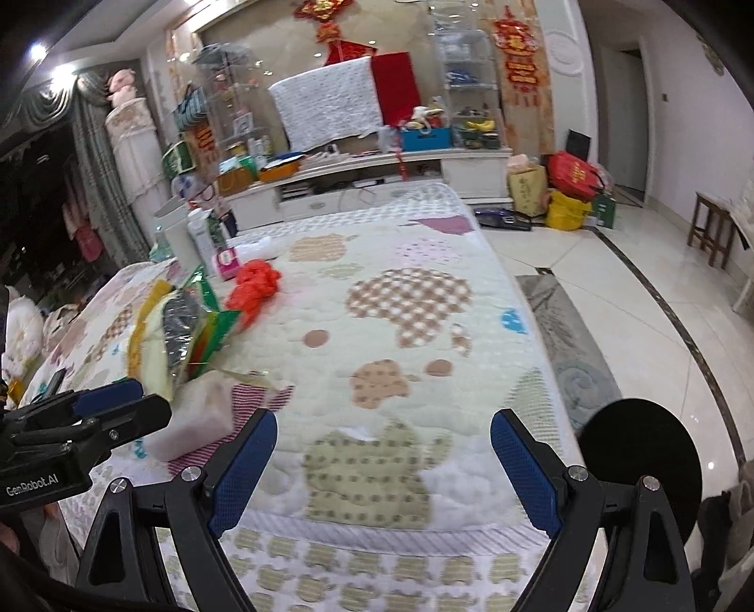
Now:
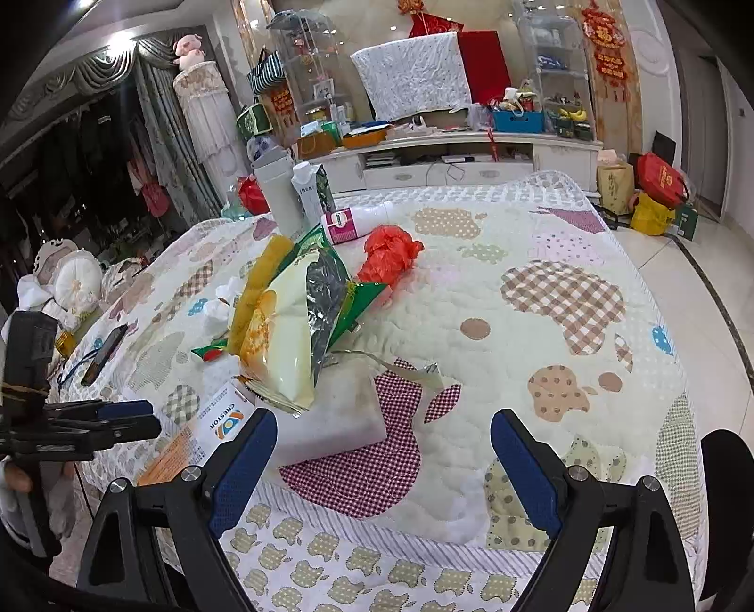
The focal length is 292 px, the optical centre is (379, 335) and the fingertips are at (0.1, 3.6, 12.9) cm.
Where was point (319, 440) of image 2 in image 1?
[177, 438]
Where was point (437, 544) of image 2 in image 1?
[268, 515]
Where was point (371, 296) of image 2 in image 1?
[231, 322]
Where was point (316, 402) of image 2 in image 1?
[177, 409]
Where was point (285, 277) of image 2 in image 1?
[153, 312]
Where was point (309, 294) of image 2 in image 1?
[166, 324]
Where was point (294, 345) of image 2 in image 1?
[156, 363]
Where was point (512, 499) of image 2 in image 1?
[327, 476]
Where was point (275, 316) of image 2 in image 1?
[144, 342]
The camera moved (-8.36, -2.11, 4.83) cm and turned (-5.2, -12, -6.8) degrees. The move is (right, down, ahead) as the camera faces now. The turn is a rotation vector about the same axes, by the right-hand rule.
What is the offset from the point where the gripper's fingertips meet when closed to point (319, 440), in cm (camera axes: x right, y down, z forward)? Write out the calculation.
Same point in image 1: (177, 438)
Lens distortion: too large to triangulate
Depth by eye ≈ 16.9 cm
Right of the camera ≈ -3.7 cm
Down from the camera ≈ 6.5 cm
From the fingertips = (right, down, depth) - fingertips = (-3.7, 6.5, 16.9) - (0.1, 3.6, 12.9) = (-3.8, 2.9, 4.0) cm
Is that point where the fingertips would close? no
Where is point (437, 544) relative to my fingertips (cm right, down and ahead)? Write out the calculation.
Same point in image 1: (268, 515)
Lens distortion: too large to triangulate
Depth by eye ≈ 13.0 cm
Right of the camera ≈ 3.2 cm
Down from the camera ≈ 11.7 cm
From the fingertips = (right, down, depth) - fingertips = (3.2, 11.7, 13.0) - (0.1, 3.6, 12.9) = (3.1, 8.1, 0.1) cm
Is that point where the fingertips would close? no
